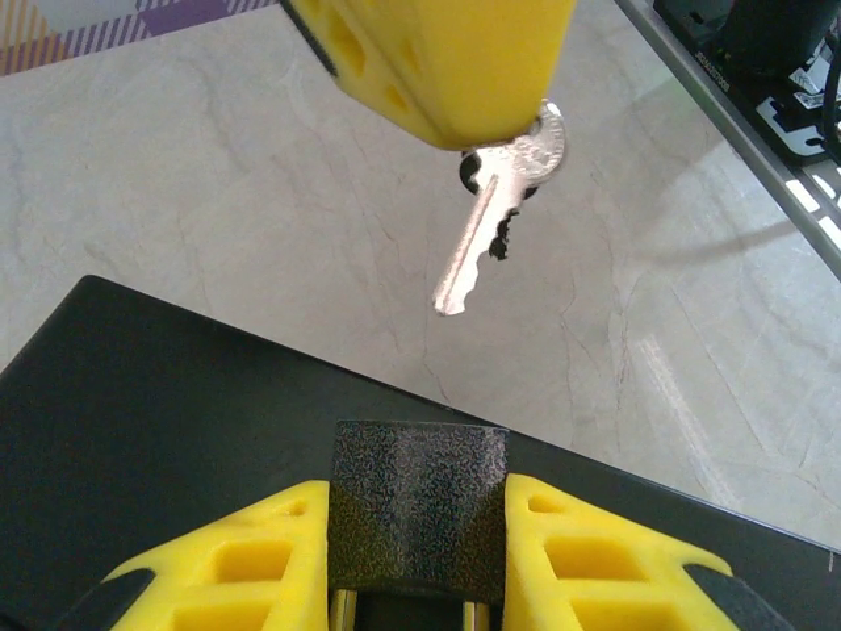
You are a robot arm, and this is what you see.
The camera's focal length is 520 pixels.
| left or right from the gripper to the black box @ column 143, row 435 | left |
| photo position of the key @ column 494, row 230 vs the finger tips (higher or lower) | higher |
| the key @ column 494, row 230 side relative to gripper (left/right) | right |
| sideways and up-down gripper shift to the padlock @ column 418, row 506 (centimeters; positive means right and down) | [0.0, -0.8] |
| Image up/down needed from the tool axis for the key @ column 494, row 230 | up |
